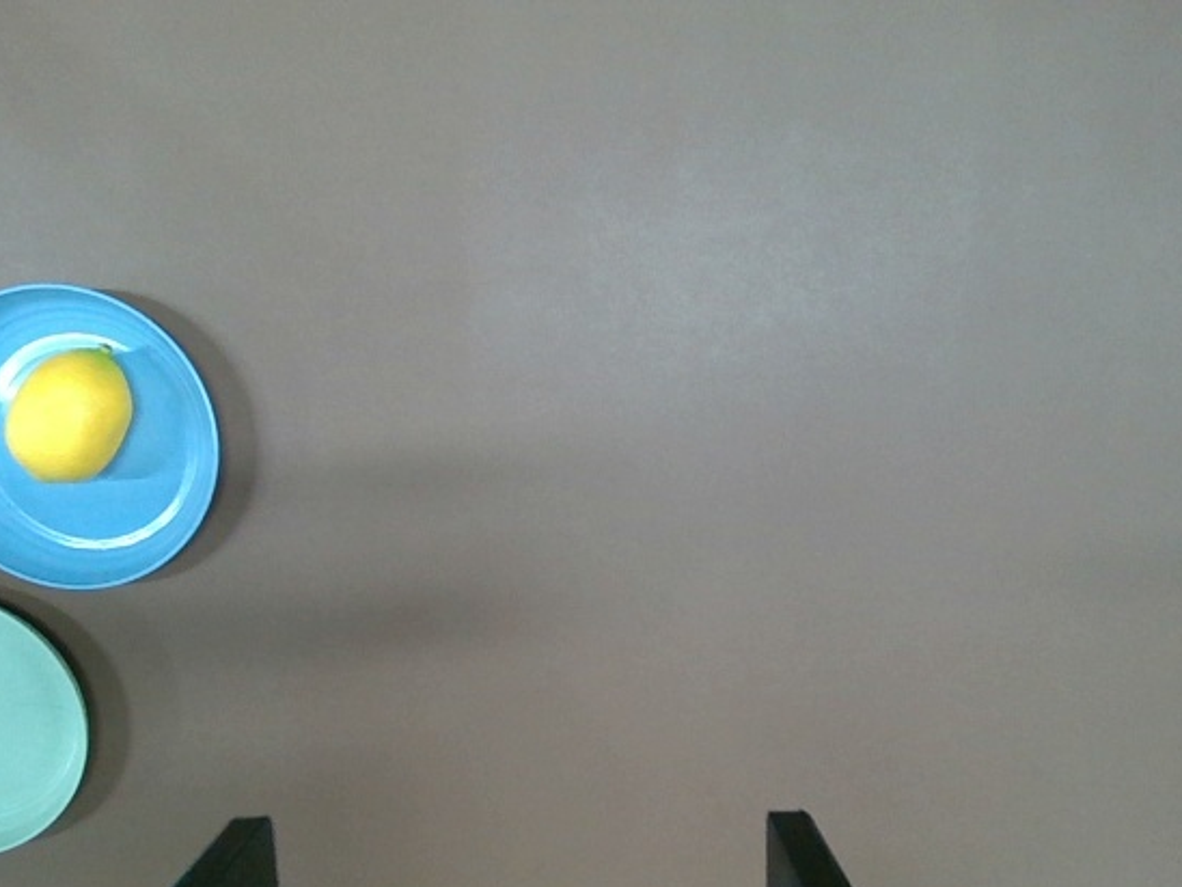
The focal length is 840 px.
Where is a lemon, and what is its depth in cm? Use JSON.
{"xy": [67, 419], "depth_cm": 50.2}
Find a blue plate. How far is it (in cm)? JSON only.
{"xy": [106, 529], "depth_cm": 56.6}
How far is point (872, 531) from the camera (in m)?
0.577
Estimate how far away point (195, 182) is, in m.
0.533
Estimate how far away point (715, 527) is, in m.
0.575
